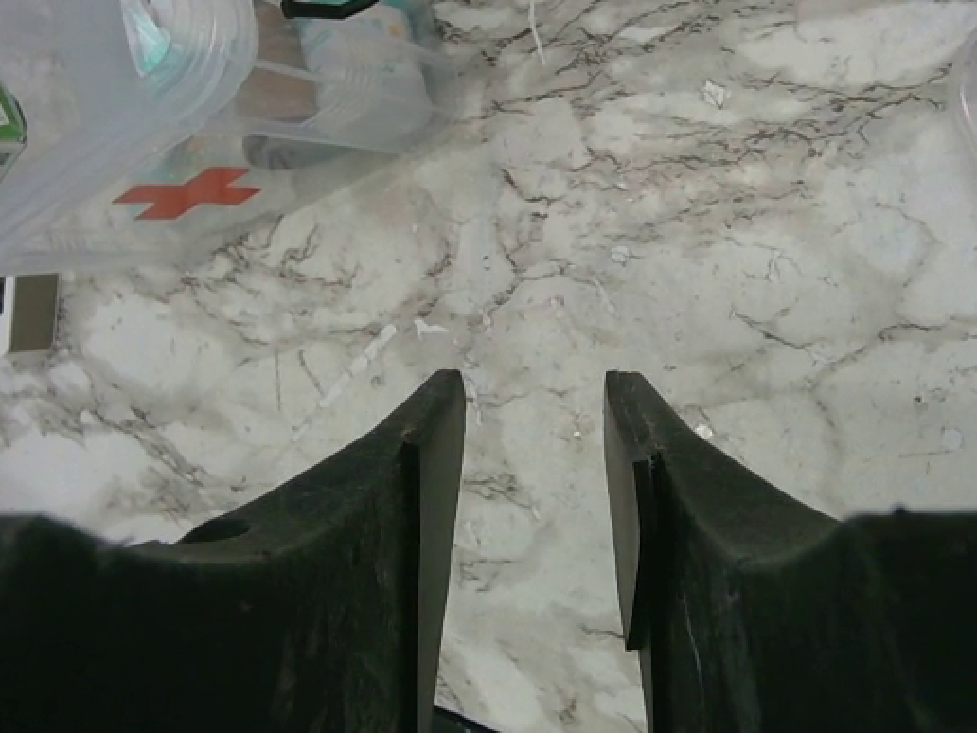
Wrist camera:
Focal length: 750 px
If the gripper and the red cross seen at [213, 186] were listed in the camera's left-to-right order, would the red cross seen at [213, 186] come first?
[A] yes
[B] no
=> A
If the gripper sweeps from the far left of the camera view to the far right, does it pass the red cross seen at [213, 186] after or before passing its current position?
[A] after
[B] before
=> B
